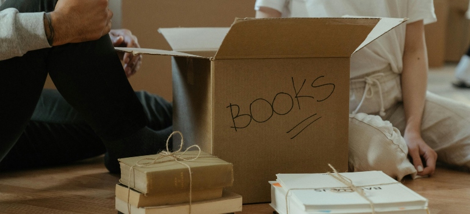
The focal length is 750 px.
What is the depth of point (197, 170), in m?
1.388
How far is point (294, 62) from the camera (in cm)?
154.8
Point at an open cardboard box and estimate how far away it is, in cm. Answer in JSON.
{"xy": [268, 93], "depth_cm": 154.0}
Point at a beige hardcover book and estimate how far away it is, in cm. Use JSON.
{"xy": [176, 173], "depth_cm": 137.3}
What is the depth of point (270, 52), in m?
1.521
